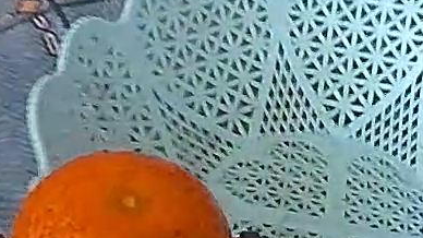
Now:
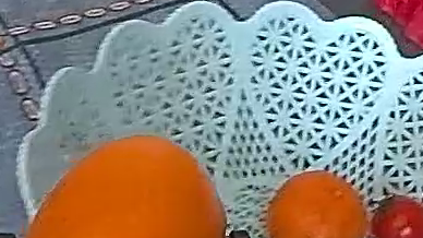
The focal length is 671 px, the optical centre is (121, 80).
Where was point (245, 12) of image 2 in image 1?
out of view
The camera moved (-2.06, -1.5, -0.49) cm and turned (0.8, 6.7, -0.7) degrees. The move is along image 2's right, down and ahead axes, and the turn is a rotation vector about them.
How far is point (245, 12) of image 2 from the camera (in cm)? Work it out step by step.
Same point in image 1: out of view, so can't triangulate
Depth ≈ 38.8 cm
